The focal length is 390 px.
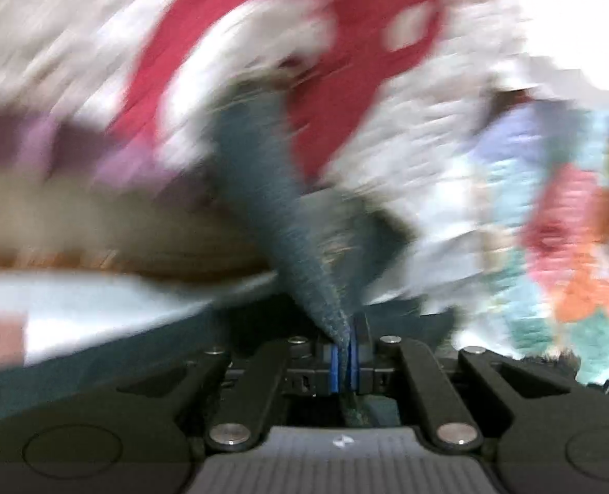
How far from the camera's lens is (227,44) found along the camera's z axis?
17.1 centimetres

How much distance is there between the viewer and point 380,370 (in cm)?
9.5

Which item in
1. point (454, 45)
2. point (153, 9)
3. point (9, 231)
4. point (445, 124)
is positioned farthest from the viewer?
point (445, 124)

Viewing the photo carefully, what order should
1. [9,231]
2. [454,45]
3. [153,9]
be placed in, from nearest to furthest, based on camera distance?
[153,9] < [9,231] < [454,45]

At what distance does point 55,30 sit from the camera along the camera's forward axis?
5.75 inches

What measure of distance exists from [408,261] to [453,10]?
0.723 ft

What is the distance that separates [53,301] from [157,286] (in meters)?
0.078

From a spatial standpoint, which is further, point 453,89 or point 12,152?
point 453,89

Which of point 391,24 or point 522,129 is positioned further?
point 522,129

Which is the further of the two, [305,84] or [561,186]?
[561,186]

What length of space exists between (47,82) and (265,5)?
0.124 metres

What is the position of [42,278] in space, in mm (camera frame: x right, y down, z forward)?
(-177, 22, 216)

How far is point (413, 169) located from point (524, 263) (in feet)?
0.486

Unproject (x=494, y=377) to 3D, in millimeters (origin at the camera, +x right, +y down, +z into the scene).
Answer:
(42, 30, 76)

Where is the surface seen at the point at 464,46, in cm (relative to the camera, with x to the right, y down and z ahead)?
(12.7, -16.4, 26.5)

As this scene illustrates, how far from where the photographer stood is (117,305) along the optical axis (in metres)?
0.235

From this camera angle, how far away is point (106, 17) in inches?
6.14

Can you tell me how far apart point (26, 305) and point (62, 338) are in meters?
0.034

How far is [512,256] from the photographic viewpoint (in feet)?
1.092

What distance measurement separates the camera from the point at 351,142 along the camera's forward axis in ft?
0.967

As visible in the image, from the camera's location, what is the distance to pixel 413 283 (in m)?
0.349

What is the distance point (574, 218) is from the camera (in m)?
0.344

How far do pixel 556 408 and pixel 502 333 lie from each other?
34.7cm
